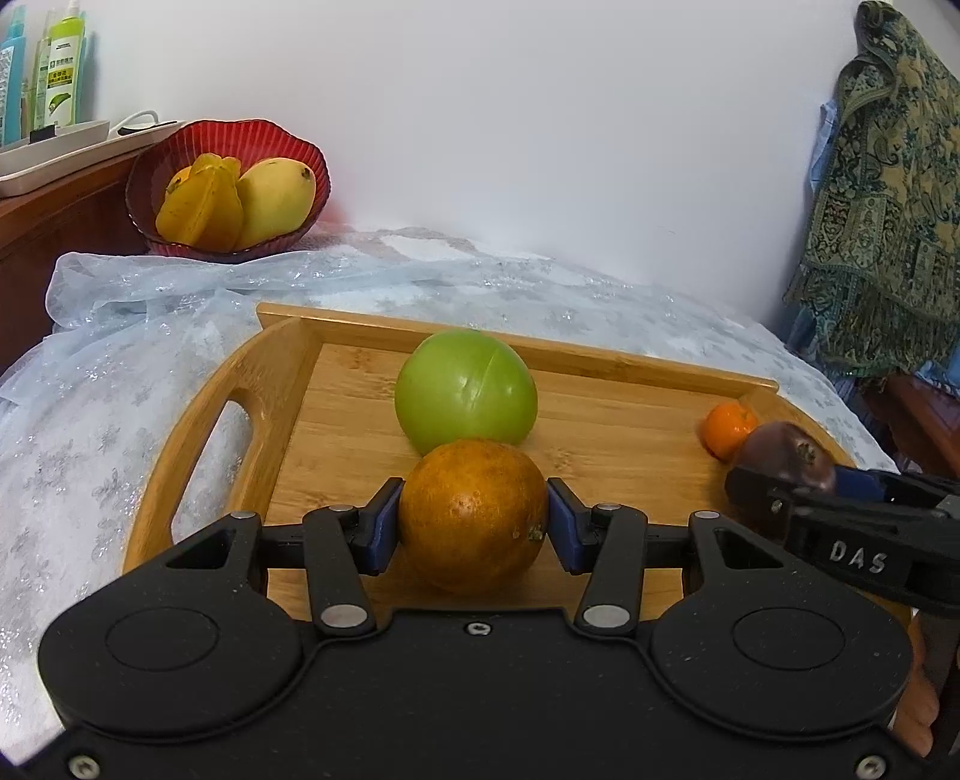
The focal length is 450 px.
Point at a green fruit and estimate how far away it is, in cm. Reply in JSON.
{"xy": [461, 386], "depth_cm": 16.9}
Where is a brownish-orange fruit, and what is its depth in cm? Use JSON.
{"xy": [474, 499], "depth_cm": 11.7}
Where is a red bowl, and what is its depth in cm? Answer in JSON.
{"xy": [251, 141], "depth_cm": 41.9}
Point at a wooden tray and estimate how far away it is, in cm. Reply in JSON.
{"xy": [615, 429], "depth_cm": 25.0}
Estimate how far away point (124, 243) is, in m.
0.320
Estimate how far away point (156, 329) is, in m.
0.247
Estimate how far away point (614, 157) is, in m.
0.523
